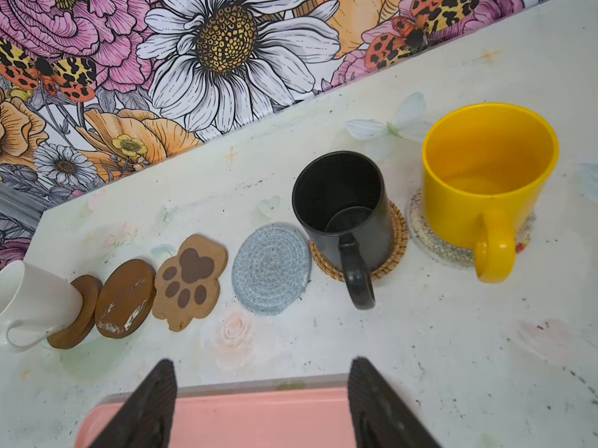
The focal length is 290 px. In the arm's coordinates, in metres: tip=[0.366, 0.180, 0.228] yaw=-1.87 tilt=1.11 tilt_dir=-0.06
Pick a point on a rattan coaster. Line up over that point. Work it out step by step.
Rattan coaster: pixel (393, 256)
Going straight down, the gripper lands at: (368, 401)
Gap right in the image: about 0.049 m
Gap up in the image: about 0.118 m
Image right, in the arm's axes = (cos(yaw), sin(yaw)) = (cos(-1.87), sin(-1.87)) = (-0.295, -0.956)
Image up, in the arm's axes = (-sin(yaw), cos(yaw)) = (0.956, -0.295)
Move = gap right * image right + gap up * image up = 0.049 * (-0.295, -0.956) + 0.118 * (0.956, -0.295) = (0.098, -0.082) m
New position = tip + move = (0.366, 0.180) + (0.098, -0.082) = (0.464, 0.098) m
Distance to move = sqrt(0.098^2 + (-0.082)^2) = 0.128 m
Lined up before the move (within 0.02 m)? 0.128 >= 0.02, so no
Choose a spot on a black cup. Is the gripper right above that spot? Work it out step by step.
Black cup: pixel (341, 210)
Going straight down, the gripper lands at: (368, 401)
Gap right in the image: about 0.007 m, ignoring height (the point only appears left of the landing spot because of the viewpoint)
Gap up in the image: about 0.174 m
Image right, in the arm's axes = (cos(yaw), sin(yaw)) = (cos(-1.87), sin(-1.87)) = (-0.295, -0.956)
Image up, in the arm's axes = (-sin(yaw), cos(yaw)) = (0.956, -0.295)
Move = gap right * image right + gap up * image up = 0.007 * (-0.295, -0.956) + 0.174 * (0.956, -0.295) = (0.164, -0.058) m
New position = tip + move = (0.366, 0.180) + (0.164, -0.058) = (0.530, 0.122) m
Distance to move = sqrt(0.164^2 + (-0.058)^2) = 0.174 m
Lined up (within 0.02 m)? 0.174 >= 0.02, so no
